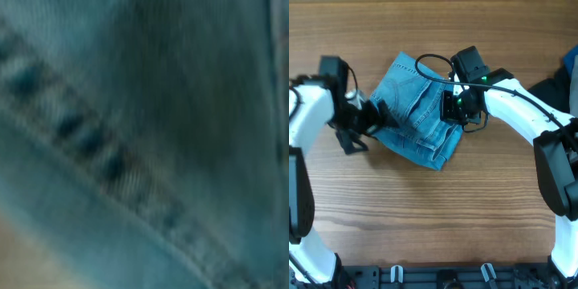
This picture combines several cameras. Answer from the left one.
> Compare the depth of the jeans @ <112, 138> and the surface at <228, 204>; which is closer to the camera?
the jeans @ <112, 138>
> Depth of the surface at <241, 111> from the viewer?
roughly 150 millimetres
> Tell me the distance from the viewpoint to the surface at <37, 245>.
roughly 135 millimetres
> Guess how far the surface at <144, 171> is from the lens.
roughly 142 millimetres
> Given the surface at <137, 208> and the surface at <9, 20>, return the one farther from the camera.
the surface at <137, 208>
